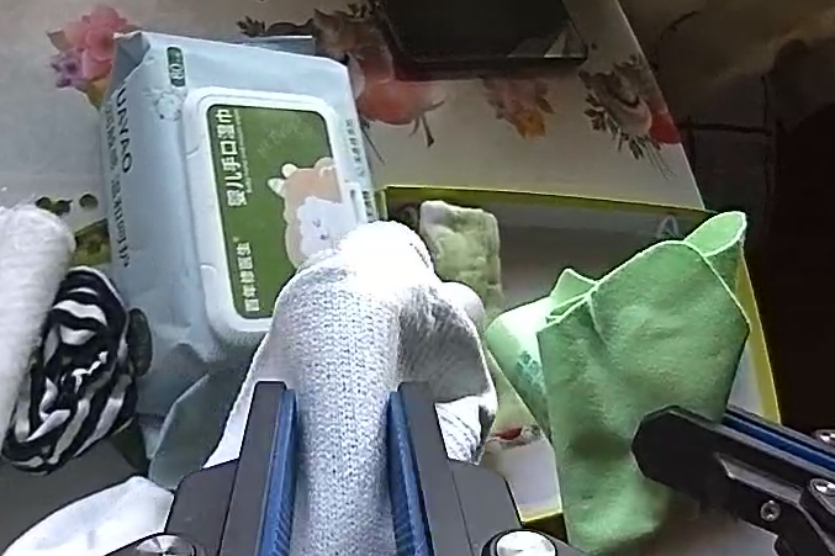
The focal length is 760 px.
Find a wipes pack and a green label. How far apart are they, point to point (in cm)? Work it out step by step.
Wipes pack: at (238, 173), depth ≈ 26.2 cm
Green label: at (286, 212), depth ≈ 26.4 cm
Difference across the image ≈ 2.2 cm
Depth difference = 26.4 − 26.2 = 0.2 cm
Total distance = √(difference across the image² + depth difference²) = √(2.2² + 0.2²) = 2.2 cm
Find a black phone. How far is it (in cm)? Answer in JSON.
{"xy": [458, 17], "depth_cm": 44.2}
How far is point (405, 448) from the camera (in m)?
0.103
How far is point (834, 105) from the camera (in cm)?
93.3
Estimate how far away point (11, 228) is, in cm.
25.3
